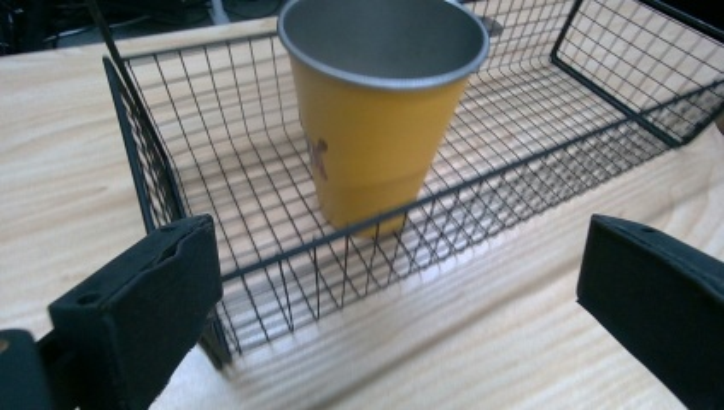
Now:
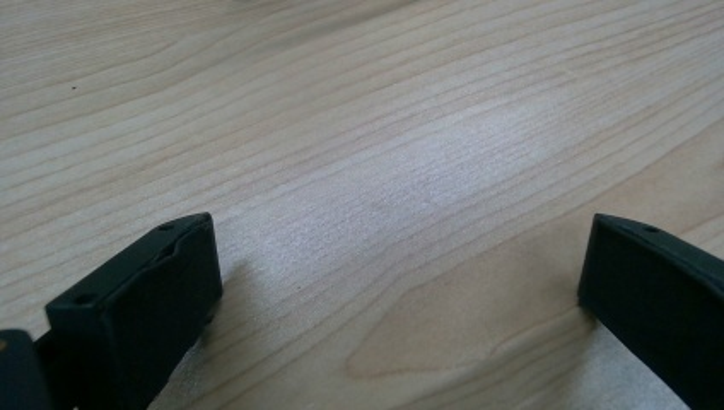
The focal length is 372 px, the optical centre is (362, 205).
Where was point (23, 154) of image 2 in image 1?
out of view
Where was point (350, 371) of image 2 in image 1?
out of view
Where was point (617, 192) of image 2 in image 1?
out of view
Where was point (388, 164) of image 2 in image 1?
out of view
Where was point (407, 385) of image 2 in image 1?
out of view
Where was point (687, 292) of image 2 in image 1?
on the gripper
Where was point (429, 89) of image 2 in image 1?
out of view
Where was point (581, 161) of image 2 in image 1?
out of view
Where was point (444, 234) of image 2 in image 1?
out of view
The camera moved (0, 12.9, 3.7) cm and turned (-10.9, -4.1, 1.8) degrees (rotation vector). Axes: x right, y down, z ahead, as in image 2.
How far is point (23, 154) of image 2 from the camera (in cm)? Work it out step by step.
Match in image 1: out of view, so can't triangulate
Depth by eye ≈ 11.5 cm
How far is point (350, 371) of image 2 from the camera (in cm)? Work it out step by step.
Match in image 1: out of view, so can't triangulate
Depth by eye ≈ 8.8 cm
